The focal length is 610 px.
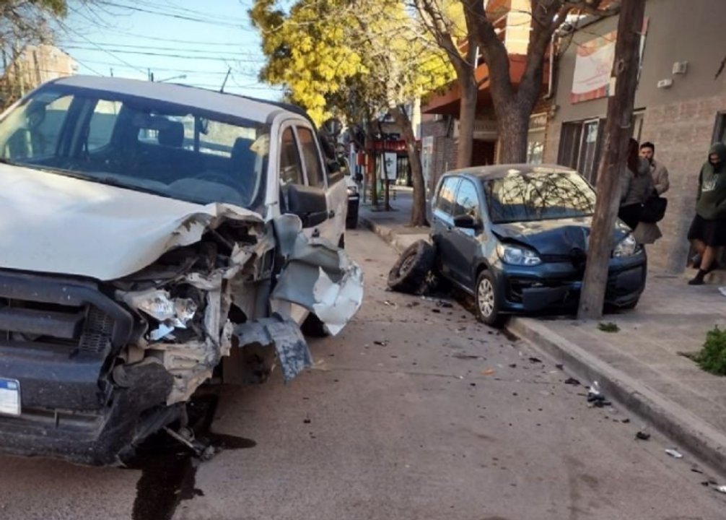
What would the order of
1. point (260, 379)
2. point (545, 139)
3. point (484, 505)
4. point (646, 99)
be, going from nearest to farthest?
point (484, 505), point (260, 379), point (646, 99), point (545, 139)

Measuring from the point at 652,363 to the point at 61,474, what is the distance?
15.7ft

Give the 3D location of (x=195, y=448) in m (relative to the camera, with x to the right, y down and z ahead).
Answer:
(-0.99, 1.11, 3.62)

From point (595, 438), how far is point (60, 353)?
3477 millimetres

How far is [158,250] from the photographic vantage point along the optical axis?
2.82 meters

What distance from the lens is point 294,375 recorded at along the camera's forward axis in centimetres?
346

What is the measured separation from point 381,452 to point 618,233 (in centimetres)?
469

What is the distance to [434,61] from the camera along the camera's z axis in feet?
55.9

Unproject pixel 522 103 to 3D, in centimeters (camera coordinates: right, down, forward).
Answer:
(270, -265, 1039)

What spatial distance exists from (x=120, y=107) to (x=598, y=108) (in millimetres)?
10504

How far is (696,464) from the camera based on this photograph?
13.1ft

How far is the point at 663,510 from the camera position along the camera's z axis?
3.39 metres

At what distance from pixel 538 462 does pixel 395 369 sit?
1.87m

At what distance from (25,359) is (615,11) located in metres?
7.92

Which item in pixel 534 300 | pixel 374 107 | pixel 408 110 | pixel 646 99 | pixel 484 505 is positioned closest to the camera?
pixel 484 505

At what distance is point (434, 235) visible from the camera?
9156 mm

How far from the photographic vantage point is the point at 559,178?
8.05m

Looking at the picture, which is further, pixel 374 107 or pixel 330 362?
pixel 374 107

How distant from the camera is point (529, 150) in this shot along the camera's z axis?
16.9m

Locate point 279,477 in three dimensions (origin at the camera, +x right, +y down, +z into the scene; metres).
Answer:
(-0.47, 1.24, 3.49)

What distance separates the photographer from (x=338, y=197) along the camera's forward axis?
668 centimetres

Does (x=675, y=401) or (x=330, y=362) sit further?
(x=330, y=362)
